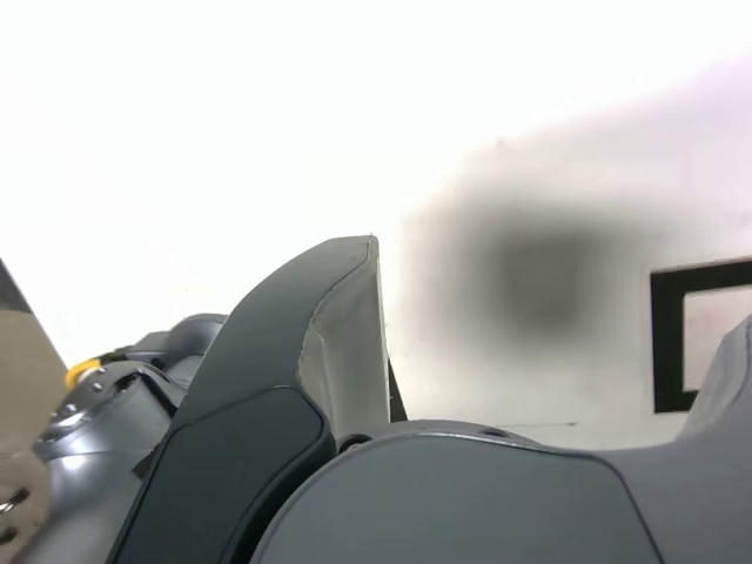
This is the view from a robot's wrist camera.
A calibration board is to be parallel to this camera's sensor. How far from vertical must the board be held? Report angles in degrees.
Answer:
Approximately 62°
